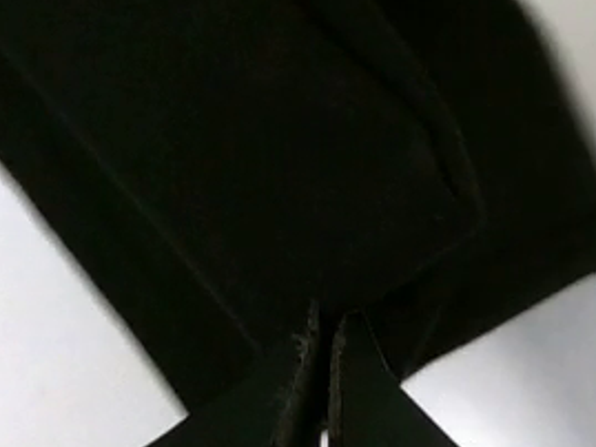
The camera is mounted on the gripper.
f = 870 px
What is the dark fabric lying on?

The dark fabric is lying on a white surface.

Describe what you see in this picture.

A close view shows black fabric with visible folds or seams on a white surface, with the dark gripper tips at the bottom edge.

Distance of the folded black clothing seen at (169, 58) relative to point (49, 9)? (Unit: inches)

1.6

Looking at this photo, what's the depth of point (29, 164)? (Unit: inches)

11.2

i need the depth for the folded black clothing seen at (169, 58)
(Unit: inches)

8.7

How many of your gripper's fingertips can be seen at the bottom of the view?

Two fingertips

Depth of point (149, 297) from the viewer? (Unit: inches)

10.7

